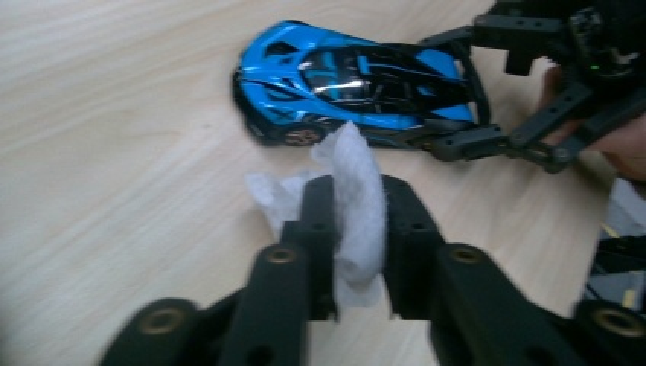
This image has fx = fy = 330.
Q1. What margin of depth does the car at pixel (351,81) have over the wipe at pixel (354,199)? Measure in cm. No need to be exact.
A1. 8 cm.

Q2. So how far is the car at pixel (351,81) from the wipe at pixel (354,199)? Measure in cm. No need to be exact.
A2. 10 cm.

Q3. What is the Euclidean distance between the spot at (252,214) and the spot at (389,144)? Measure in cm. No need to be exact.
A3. 9 cm.

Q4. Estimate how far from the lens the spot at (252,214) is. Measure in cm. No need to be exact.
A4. 16 cm.

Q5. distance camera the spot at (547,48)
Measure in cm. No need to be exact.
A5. 20 cm.

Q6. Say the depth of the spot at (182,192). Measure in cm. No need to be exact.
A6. 15 cm.

